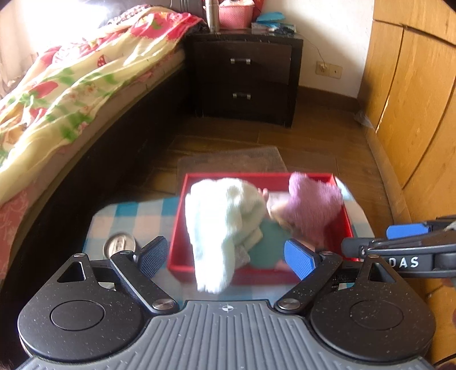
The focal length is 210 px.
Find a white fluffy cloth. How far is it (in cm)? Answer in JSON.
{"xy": [225, 211], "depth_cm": 23.4}
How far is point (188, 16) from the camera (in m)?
0.775
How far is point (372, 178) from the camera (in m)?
0.814
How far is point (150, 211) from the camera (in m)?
0.421
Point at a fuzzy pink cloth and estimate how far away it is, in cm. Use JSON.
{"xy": [314, 204], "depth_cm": 30.1}
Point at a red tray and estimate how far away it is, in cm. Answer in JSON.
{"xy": [181, 266], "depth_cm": 27.4}
